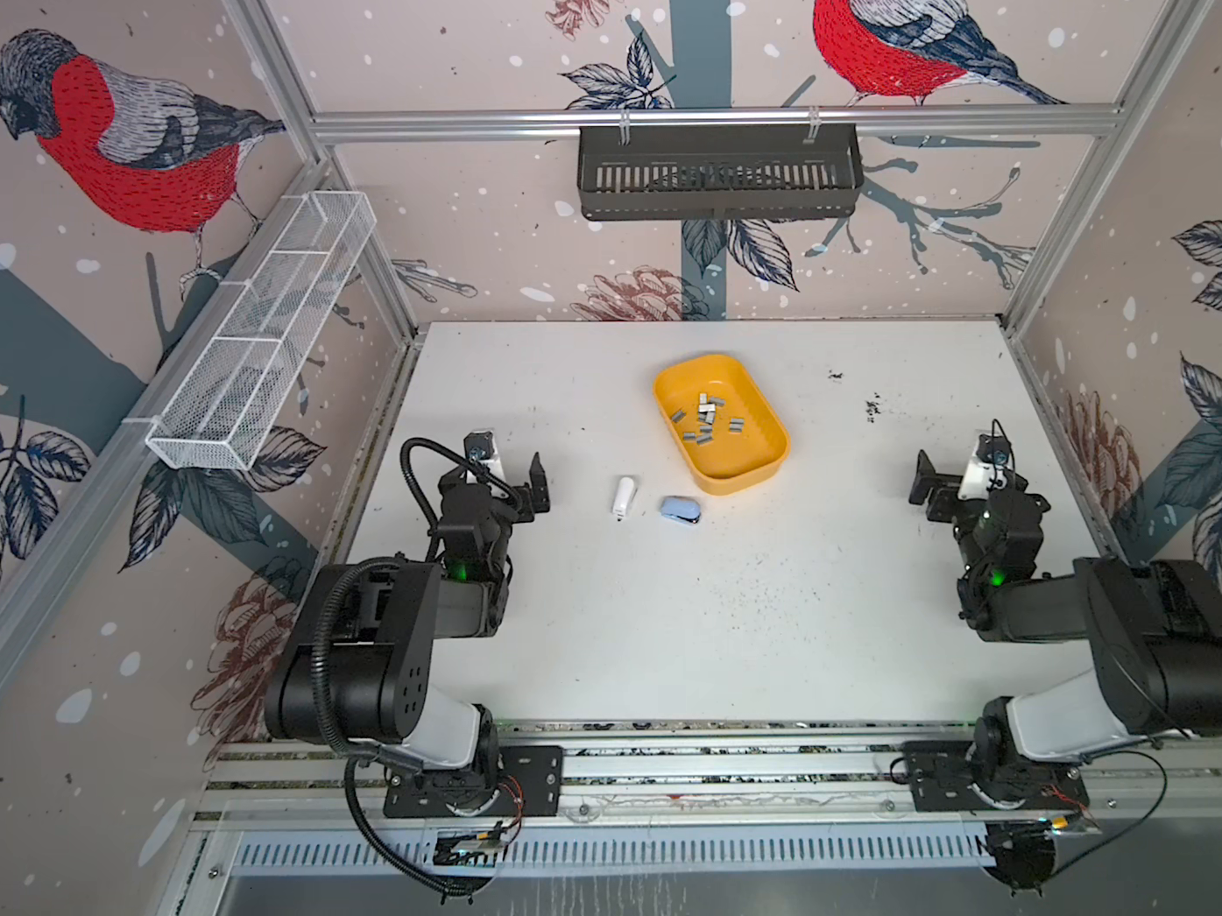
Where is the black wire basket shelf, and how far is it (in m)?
(646, 177), 1.081 m
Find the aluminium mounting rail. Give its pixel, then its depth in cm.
(797, 795), 74.3 cm
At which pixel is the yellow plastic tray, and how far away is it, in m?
(728, 433), 1.078 m
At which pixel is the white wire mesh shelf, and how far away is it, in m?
(222, 408), 0.719 m
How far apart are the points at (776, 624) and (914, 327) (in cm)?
66.2
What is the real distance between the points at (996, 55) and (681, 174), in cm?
49.1
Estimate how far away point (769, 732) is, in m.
0.804
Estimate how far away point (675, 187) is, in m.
1.062
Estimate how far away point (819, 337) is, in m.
1.248
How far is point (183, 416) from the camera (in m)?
0.678
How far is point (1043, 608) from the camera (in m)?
0.611
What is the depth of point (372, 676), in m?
0.448
